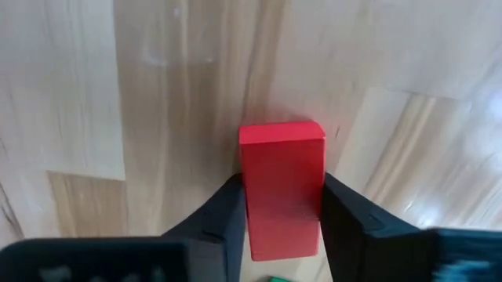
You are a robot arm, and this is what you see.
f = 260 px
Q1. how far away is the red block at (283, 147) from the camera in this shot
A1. 8.5 centimetres.

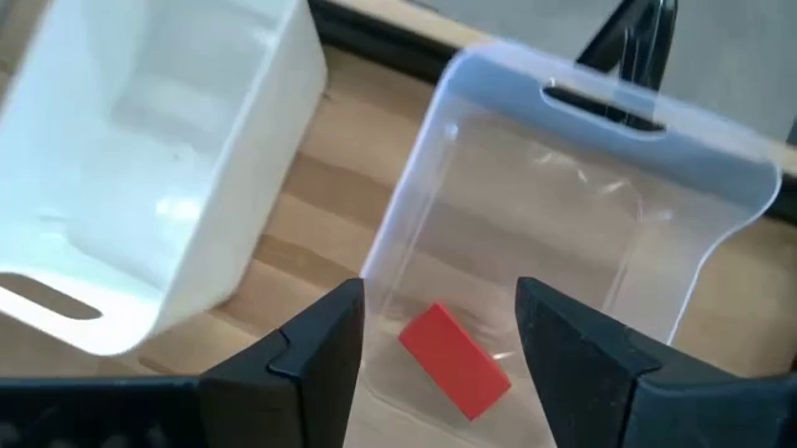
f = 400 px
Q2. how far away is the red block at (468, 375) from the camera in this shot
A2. 22.6 centimetres.

